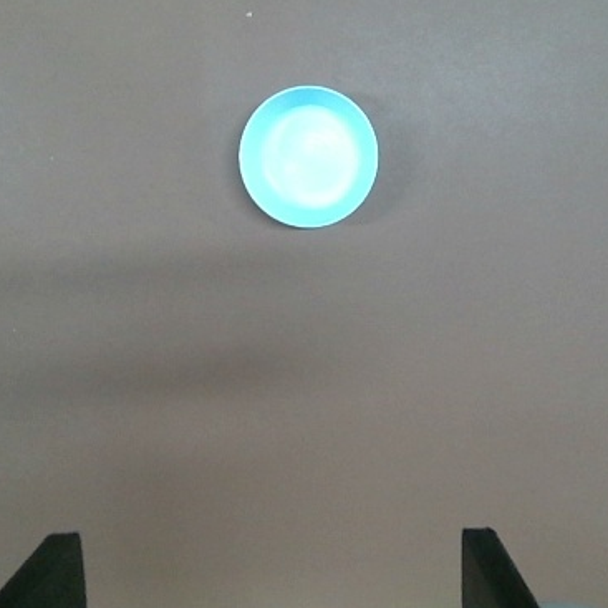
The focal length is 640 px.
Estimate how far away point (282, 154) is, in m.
0.59
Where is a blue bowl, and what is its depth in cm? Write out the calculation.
Location: (308, 156)
Endpoints: (308, 86), (308, 227)
Size in the image = 227 - 86 = 141 px
True size: about 12.3 cm
Distance from the camera = focal length * true size / size in the image = 640 * 12.3 / 141 = 55.8 cm
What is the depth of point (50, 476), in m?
0.68
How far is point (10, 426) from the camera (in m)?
0.67
